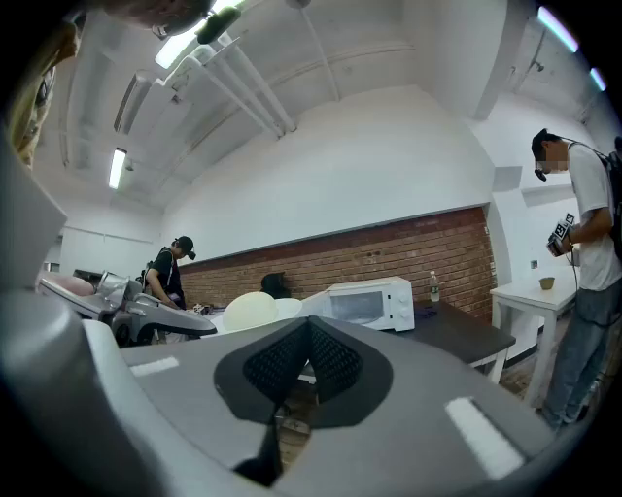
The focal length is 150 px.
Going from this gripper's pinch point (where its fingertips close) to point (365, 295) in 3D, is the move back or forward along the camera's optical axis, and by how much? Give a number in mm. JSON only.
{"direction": "forward", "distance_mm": 690}

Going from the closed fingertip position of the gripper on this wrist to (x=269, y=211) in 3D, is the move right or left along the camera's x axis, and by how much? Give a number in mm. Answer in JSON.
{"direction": "left", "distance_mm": 429}

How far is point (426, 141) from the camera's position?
958 mm

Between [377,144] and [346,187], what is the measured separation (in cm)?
54.2

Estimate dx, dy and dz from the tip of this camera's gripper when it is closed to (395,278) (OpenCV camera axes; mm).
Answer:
(530, 144, 732)

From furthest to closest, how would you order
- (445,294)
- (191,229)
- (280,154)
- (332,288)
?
(191,229)
(280,154)
(445,294)
(332,288)

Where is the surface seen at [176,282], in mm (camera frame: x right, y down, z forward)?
(-1286, 346, 1084)

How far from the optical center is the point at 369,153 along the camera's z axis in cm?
114.7

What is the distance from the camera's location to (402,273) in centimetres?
107.0

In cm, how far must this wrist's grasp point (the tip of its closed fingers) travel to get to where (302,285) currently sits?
131.7

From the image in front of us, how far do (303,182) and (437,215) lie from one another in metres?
1.249

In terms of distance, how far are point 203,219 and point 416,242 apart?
272.2cm

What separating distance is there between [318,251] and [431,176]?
119.7 cm

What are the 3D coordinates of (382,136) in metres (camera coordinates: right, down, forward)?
(0.668, -1.045, 1.115)

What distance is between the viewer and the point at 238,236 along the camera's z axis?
5.276ft

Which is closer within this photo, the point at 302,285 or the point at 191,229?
the point at 302,285

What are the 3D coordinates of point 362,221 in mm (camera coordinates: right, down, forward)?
(407, -198, 1121)

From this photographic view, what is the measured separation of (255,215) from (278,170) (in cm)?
57.0

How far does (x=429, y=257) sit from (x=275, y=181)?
1.642 m

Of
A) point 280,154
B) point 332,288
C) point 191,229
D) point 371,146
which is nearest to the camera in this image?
point 332,288

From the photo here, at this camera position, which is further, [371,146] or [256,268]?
[256,268]

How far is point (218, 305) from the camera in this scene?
1.819 meters

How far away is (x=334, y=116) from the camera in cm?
132.4

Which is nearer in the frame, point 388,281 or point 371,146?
point 388,281

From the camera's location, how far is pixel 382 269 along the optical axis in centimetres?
113.7

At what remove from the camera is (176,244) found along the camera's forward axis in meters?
1.160

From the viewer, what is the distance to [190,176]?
2277 millimetres
